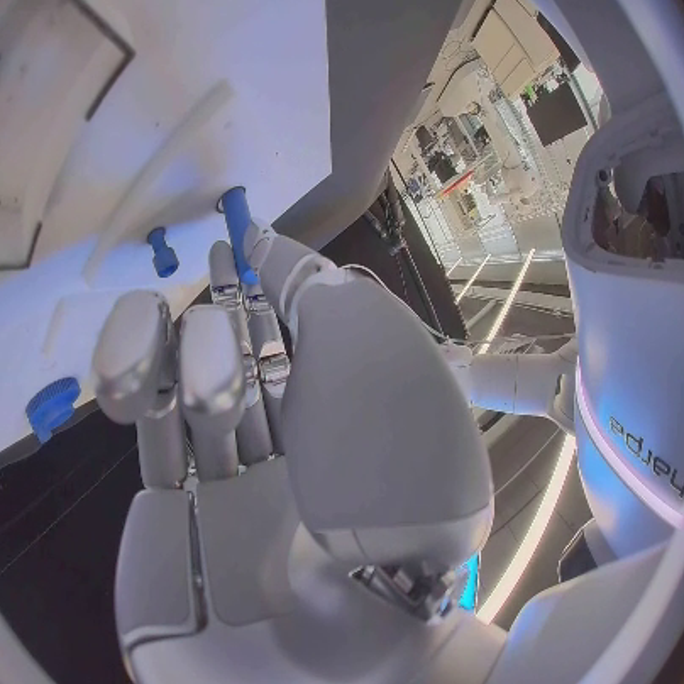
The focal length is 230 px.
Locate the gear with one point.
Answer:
[51, 407]

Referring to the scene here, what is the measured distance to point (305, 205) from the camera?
253mm

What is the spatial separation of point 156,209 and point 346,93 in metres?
0.134

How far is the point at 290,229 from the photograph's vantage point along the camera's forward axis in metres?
0.289

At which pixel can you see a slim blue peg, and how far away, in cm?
[234, 232], 11.5 cm

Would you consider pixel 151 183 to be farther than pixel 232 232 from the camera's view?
No

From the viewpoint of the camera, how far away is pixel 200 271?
0.183 meters

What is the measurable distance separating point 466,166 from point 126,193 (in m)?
3.508

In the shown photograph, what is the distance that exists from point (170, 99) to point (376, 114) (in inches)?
7.25

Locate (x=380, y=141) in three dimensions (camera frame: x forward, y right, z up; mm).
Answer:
(232, 51, 191)

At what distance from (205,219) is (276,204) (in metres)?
0.085

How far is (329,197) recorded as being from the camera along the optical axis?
0.949 feet

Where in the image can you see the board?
[171,65]

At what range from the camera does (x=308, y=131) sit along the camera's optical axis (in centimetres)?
12.9

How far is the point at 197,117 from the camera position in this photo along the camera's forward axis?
6.2 centimetres

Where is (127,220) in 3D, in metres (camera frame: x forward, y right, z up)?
(0.071, -0.101, 0.045)

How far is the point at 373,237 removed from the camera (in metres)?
0.661

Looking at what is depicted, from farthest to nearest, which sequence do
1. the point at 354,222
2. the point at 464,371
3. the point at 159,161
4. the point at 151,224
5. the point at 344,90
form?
the point at 354,222 > the point at 464,371 > the point at 344,90 > the point at 151,224 > the point at 159,161

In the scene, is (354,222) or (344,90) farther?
(354,222)

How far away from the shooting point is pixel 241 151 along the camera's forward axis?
3.91 inches
